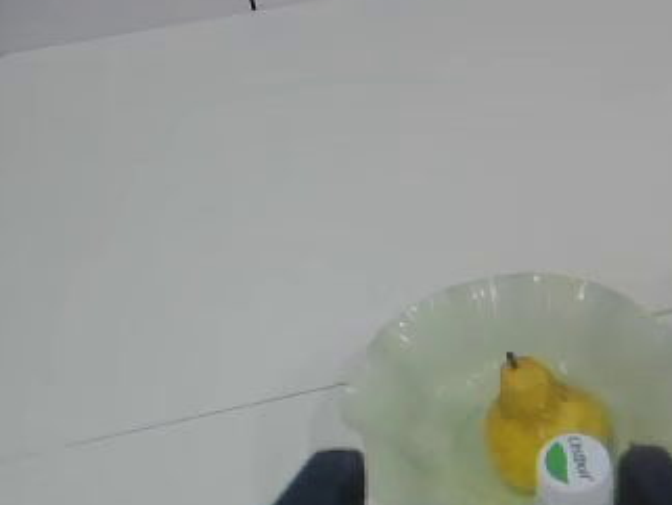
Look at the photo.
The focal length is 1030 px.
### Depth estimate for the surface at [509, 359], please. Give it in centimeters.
59.1 centimeters

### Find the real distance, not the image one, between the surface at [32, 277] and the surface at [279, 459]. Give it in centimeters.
31.0 centimeters

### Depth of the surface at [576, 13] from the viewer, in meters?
1.072 meters

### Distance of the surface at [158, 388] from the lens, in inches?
29.8 inches

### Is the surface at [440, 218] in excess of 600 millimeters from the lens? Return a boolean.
true

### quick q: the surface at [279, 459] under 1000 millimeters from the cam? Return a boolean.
true

